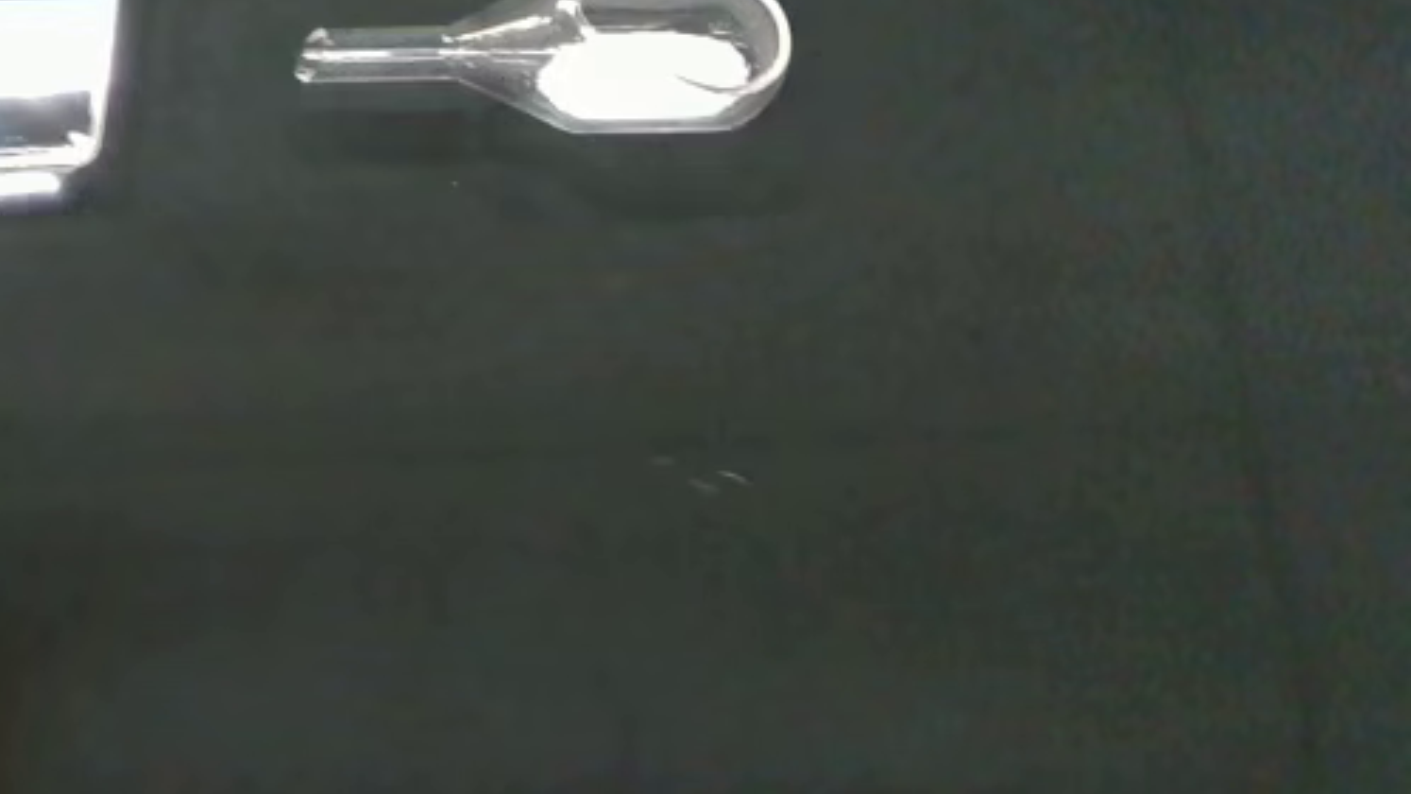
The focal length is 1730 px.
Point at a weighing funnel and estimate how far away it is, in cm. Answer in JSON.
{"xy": [593, 58], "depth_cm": 36.3}
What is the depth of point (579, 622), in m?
0.33
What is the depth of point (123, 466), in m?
0.35
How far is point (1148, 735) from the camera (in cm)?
30.7
